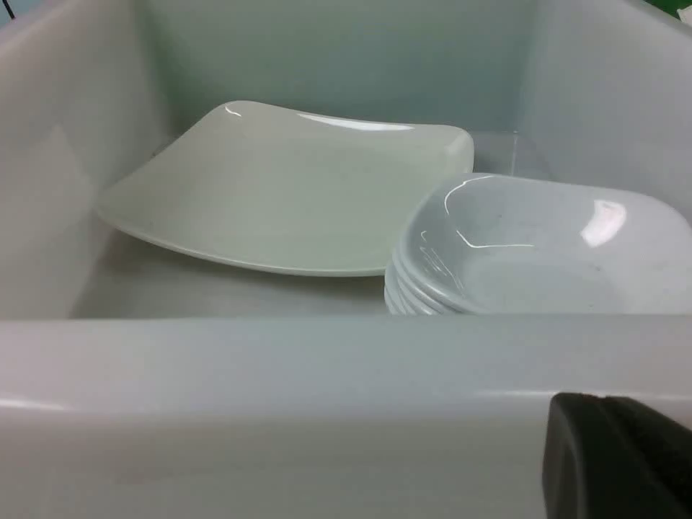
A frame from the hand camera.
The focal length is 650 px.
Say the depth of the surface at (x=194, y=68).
576 mm
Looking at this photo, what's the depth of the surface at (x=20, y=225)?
345 mm
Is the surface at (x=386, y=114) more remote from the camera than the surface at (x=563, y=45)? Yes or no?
yes
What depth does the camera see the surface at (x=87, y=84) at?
441 mm
